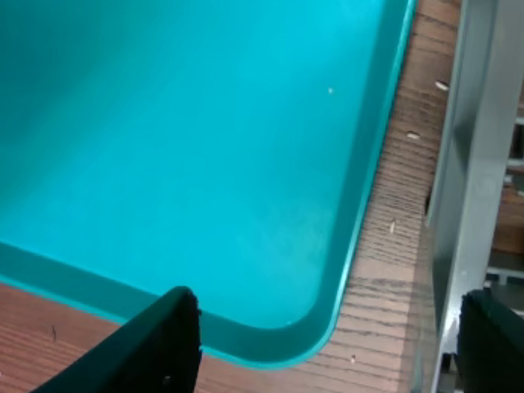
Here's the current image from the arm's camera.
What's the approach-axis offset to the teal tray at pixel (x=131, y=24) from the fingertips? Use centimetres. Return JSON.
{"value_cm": 17.4}
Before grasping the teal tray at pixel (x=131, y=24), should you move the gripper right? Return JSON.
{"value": false}
